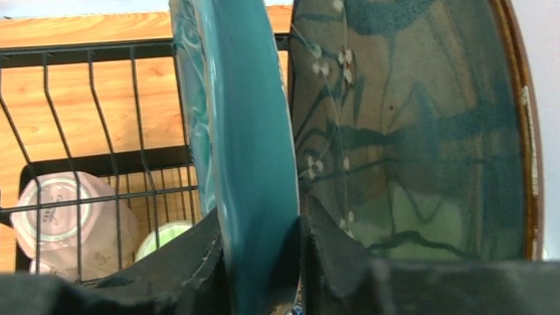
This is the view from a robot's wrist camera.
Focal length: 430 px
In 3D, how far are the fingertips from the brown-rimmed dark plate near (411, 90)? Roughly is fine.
Around 0.06 meters.
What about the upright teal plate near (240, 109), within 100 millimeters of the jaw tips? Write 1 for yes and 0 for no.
1
